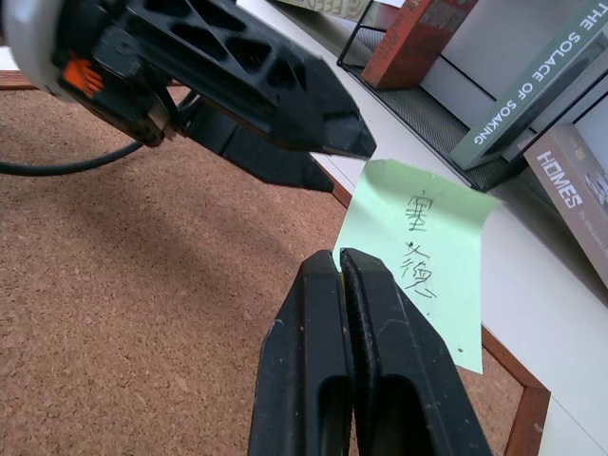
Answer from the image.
<question>Point (360, 340) or point (253, 223): which one is farther away from the camera?</question>
<answer>Point (253, 223)</answer>
<question>How far off is point (169, 357) from whoever took this picture?</question>
<answer>About 167 mm</answer>
<question>Could you work out the distance between point (593, 46) and point (138, 213)?</question>
<answer>About 505 mm</answer>
<question>Determine the distance from point (360, 340) to point (123, 359).</question>
<answer>About 131 mm</answer>
